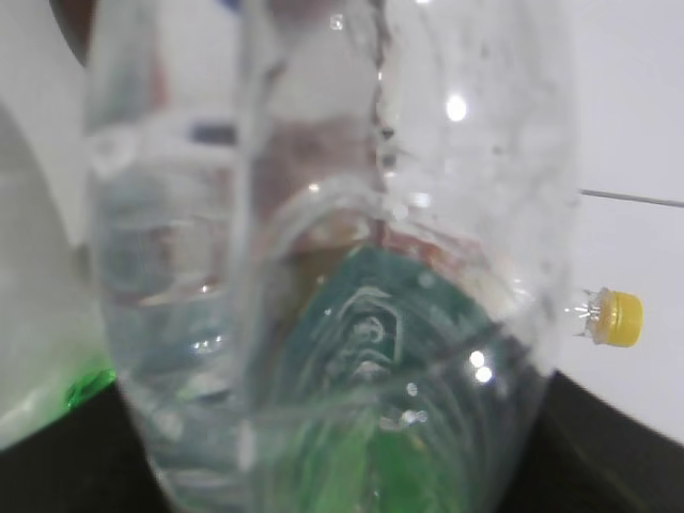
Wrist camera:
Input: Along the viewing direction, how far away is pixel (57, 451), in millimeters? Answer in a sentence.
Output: I'd say 67 millimetres.
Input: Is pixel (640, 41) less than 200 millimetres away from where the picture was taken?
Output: No
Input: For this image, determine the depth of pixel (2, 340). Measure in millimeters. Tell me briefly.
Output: Approximately 160 millimetres.
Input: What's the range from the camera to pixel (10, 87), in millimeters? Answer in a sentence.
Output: Its depth is about 148 millimetres.
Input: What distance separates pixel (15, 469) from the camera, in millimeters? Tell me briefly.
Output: Somewhere near 63 millimetres.
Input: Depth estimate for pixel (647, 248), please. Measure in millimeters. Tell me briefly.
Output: Approximately 351 millimetres.
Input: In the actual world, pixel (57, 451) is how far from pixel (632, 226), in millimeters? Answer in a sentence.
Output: My estimate is 366 millimetres.
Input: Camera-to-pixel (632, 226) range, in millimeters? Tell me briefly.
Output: Around 351 millimetres.
